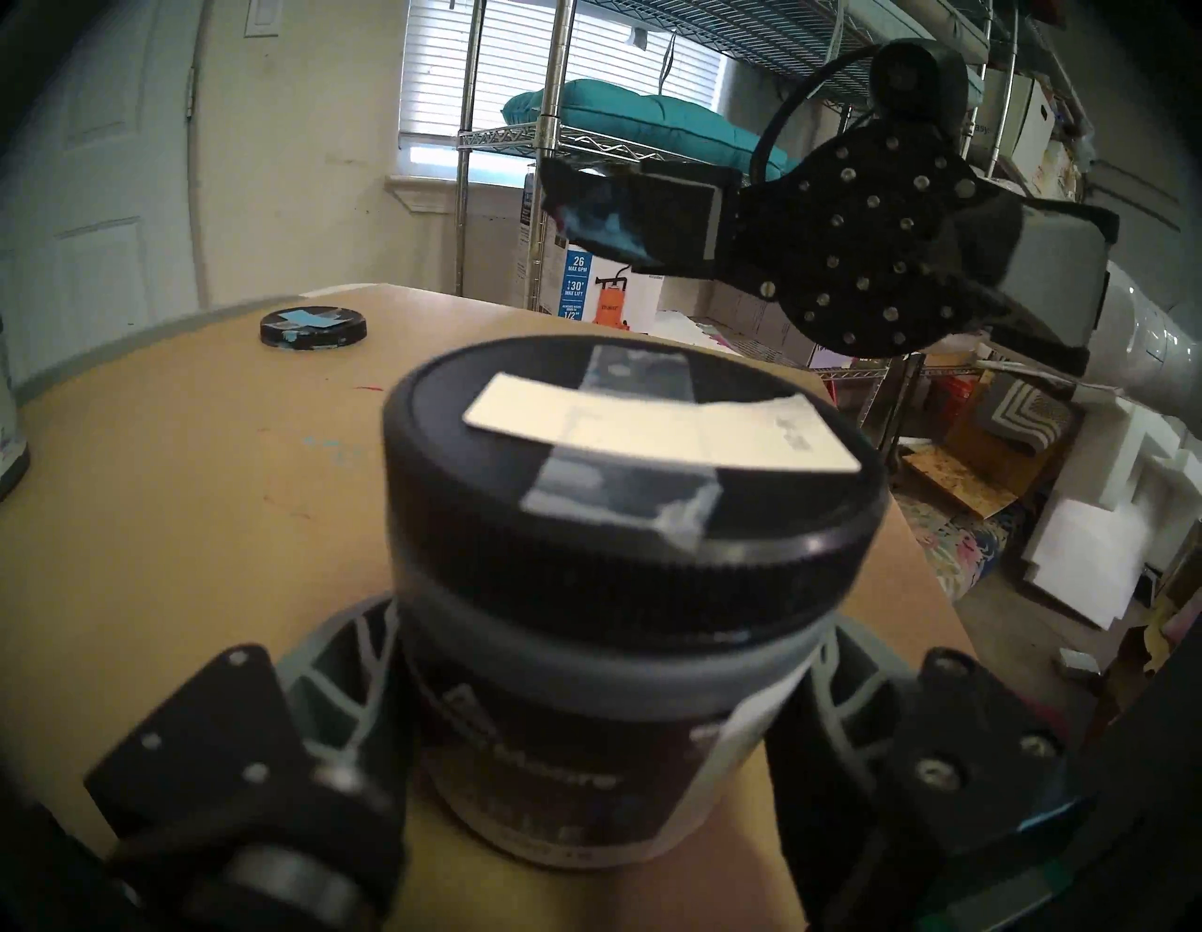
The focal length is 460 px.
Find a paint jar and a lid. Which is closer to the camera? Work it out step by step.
Paint jar: pixel (611, 609), depth ≈ 4.5 cm
Lid: pixel (294, 328), depth ≈ 27.7 cm
Depths: 4.5 < 27.7
Closer: paint jar
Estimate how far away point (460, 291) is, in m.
1.02
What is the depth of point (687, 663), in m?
0.05
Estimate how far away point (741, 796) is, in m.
0.10
